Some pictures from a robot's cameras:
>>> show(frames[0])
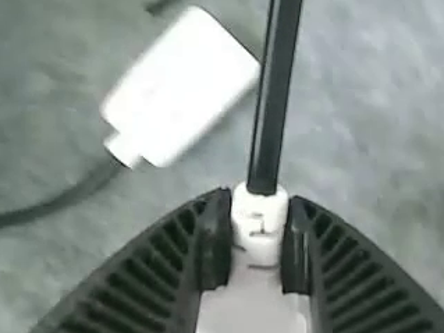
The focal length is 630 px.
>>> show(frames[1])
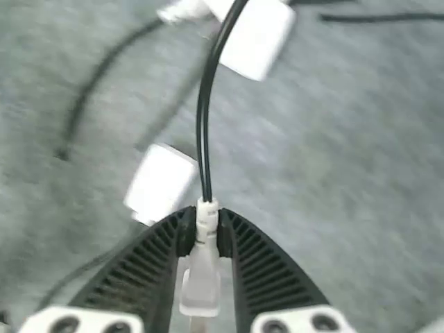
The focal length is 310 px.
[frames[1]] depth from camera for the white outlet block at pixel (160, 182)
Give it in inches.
9.0
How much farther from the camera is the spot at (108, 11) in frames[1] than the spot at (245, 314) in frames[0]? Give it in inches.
3.9
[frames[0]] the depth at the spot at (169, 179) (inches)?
9.0
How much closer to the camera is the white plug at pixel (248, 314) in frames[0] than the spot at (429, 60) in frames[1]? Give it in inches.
3.8
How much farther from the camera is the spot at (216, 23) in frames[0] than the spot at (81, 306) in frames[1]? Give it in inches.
5.7
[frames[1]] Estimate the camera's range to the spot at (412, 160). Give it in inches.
9.0
